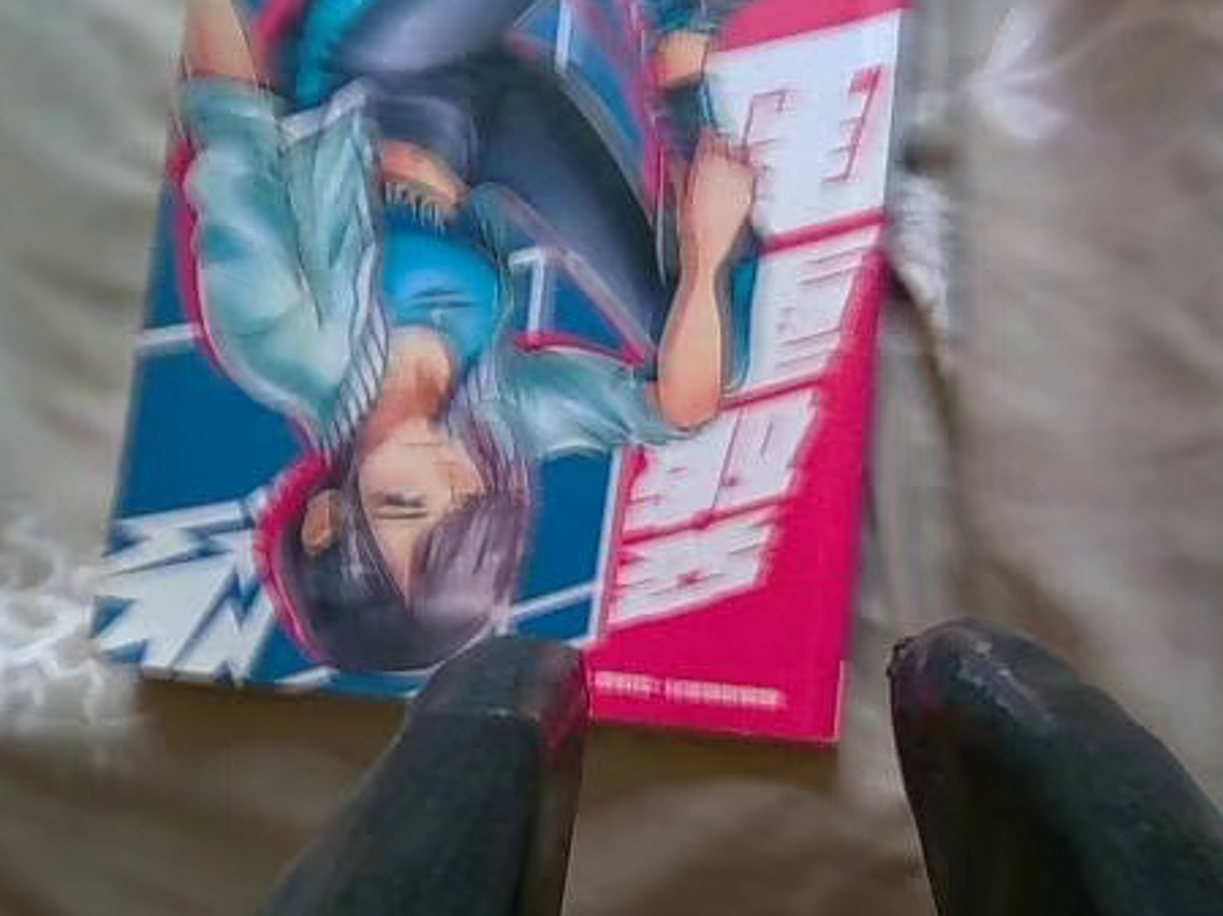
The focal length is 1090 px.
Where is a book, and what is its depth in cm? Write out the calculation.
Position in the image: (509, 332)
Endpoints: (149, 282), (874, 356)
Size in the image = √((874 - 149)² + (356 - 282)²) = 729 px
True size ≈ 14.5 cm
Distance = focal length × true size / size in the image = 1090 × 14.5 / 729 = 21.7 cm
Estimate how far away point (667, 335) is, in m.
0.218
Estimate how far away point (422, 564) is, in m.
0.215
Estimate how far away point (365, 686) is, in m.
0.214
